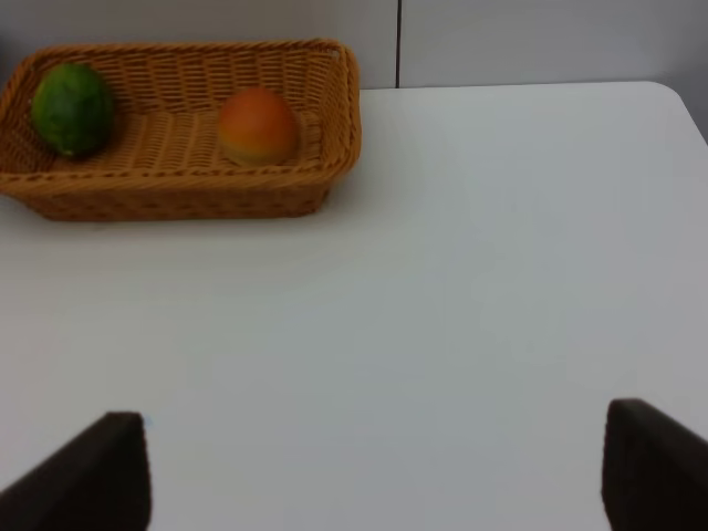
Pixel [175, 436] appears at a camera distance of forty-one centimetres.
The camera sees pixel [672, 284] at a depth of forty-eight centimetres.
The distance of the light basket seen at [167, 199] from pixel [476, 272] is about twenty-four centimetres.
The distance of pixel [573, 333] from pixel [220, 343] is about twenty-four centimetres.
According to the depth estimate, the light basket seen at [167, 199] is fifty-one centimetres from the camera.
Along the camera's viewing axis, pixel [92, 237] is fifty-three centimetres out.
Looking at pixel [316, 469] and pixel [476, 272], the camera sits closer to pixel [316, 469].
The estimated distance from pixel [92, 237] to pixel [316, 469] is twenty-eight centimetres.
